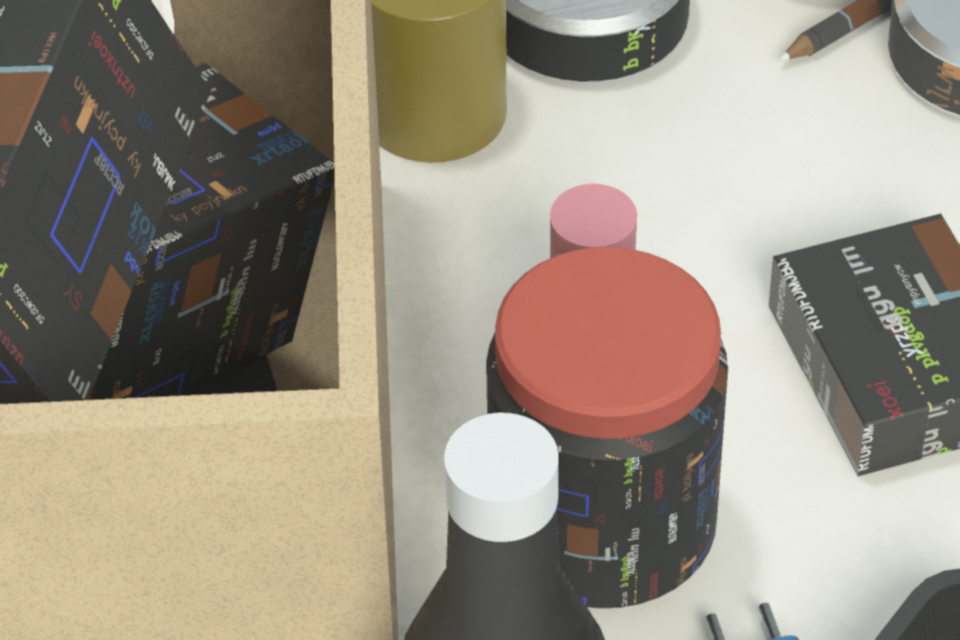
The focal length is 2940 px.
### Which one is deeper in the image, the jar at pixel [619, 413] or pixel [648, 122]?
pixel [648, 122]

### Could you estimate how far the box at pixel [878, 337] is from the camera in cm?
106

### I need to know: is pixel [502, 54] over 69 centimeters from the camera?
yes

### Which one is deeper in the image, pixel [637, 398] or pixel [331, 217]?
pixel [331, 217]

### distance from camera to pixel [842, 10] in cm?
121

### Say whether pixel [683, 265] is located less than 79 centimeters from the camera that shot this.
no

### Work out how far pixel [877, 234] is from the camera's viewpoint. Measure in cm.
110

